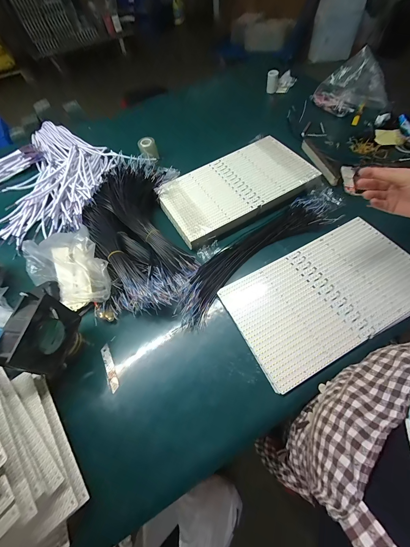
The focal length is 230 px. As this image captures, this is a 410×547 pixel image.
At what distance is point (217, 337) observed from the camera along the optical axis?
1.578 ft

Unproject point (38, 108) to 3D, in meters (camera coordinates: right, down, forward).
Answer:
(-1.167, -1.157, 1.631)

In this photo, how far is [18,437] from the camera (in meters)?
0.33

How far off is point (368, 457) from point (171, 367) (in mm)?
328

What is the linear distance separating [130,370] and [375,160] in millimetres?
828

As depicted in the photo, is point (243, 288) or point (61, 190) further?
point (61, 190)

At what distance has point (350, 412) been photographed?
0.25 meters

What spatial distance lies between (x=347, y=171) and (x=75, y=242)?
2.466ft

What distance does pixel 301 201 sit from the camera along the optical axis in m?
0.61

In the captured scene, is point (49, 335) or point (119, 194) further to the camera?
point (119, 194)

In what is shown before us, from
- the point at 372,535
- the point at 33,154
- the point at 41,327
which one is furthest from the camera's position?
the point at 33,154

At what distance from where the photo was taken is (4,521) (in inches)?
10.20

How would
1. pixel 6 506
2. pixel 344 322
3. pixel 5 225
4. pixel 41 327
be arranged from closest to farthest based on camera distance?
pixel 6 506, pixel 41 327, pixel 344 322, pixel 5 225

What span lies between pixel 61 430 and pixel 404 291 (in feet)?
2.26

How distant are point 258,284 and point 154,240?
0.26 meters

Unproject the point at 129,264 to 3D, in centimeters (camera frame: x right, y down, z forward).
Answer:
(-16.4, -1.9, 50.3)

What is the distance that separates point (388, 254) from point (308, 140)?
0.43 metres

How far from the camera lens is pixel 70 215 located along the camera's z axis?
0.64m

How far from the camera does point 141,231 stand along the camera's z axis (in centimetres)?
54.8

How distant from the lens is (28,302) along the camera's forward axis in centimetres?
39.9

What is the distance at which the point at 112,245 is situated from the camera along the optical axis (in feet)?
1.70

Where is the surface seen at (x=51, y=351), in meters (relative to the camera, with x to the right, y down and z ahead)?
(-0.272, 0.138, 0.413)
